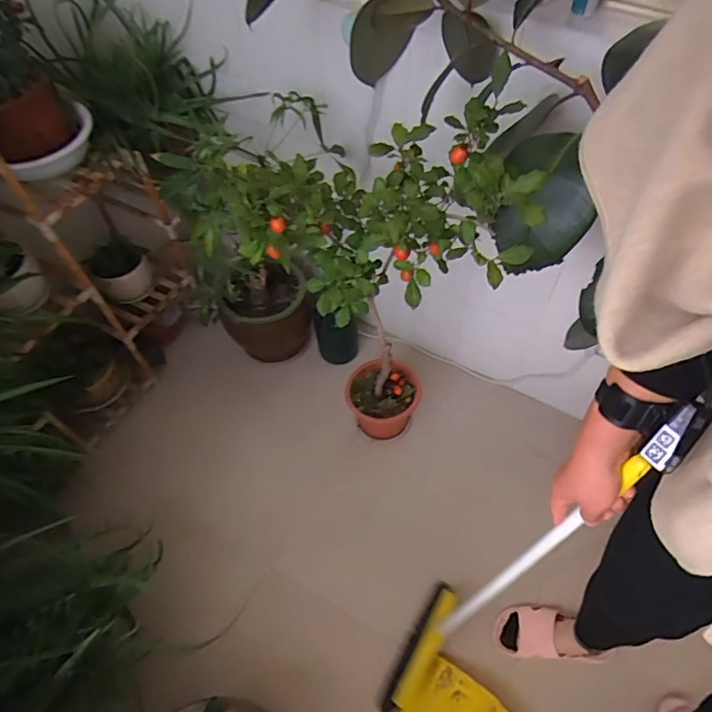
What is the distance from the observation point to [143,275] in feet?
4.471

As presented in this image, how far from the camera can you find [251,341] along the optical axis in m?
1.473

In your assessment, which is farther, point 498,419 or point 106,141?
point 498,419

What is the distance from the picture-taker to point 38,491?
3.110ft

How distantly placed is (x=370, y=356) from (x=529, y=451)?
0.612 metres

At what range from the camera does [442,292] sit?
1.439m

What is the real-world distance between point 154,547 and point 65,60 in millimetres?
1033

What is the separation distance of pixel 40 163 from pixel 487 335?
107.7 centimetres

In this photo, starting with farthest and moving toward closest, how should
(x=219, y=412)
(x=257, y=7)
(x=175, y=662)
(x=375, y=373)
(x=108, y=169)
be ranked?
(x=219, y=412)
(x=375, y=373)
(x=108, y=169)
(x=175, y=662)
(x=257, y=7)

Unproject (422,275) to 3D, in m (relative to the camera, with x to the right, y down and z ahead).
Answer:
(0.107, -0.124, 0.776)

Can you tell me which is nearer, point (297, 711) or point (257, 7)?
point (257, 7)

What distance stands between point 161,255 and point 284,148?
585 mm

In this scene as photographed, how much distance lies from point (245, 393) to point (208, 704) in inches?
33.25

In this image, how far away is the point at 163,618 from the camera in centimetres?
107.7

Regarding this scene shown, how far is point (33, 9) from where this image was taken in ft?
3.328

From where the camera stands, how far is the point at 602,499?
0.513m

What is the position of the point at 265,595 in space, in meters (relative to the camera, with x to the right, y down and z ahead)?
(-0.211, 0.581, 1.218)

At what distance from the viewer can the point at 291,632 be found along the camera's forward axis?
3.880ft

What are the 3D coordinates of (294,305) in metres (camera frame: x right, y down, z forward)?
(-0.165, -0.138, 1.438)

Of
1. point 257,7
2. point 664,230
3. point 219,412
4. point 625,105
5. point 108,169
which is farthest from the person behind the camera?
point 219,412

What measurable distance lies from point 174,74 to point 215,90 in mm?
90

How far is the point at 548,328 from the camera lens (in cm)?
121.8

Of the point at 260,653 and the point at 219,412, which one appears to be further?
the point at 219,412
